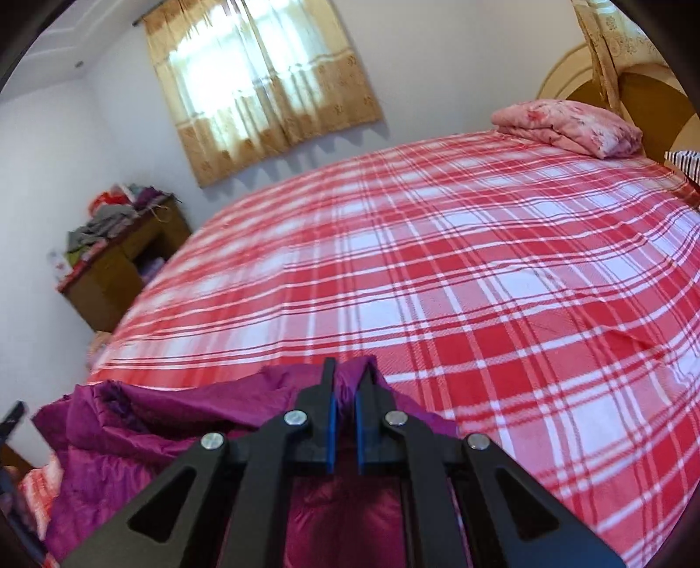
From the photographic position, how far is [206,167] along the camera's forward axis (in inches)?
67.05

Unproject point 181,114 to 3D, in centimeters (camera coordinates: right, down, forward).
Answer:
(-120.8, -139.9, 141.4)

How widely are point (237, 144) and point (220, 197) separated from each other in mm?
477

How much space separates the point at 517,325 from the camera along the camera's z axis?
0.213m

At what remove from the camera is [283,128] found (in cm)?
158.8

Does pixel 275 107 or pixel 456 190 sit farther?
pixel 275 107

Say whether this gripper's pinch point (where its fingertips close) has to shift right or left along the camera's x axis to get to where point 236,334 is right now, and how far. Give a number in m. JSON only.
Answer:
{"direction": "left", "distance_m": 0.147}

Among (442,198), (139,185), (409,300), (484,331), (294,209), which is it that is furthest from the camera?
(139,185)

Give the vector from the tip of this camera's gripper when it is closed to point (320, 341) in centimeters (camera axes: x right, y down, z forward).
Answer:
(-2.2, 1.2, 16.6)

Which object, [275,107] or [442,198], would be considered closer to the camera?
[442,198]

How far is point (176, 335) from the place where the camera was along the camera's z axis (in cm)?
41.1

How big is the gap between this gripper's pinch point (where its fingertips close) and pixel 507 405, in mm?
140

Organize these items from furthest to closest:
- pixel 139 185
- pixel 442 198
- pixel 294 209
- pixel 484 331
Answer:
pixel 139 185 → pixel 294 209 → pixel 442 198 → pixel 484 331

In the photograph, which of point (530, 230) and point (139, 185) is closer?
point (530, 230)

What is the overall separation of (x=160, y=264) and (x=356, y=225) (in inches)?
78.75

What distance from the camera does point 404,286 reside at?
0.317m

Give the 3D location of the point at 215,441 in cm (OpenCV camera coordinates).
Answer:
(-3.5, 4.1, 6.1)

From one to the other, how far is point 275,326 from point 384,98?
1.862 metres

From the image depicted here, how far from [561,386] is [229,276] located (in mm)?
563

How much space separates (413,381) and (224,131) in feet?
6.785

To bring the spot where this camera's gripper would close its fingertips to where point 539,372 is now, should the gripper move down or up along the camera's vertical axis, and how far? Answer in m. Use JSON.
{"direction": "down", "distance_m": 0.026}

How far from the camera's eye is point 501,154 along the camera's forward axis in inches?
24.61

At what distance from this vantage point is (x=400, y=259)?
0.362 metres

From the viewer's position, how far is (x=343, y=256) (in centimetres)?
42.6

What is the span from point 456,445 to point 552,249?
13.19 inches

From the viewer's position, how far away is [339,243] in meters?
0.468

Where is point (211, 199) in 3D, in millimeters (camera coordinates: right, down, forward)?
(-1051, -804, 1915)
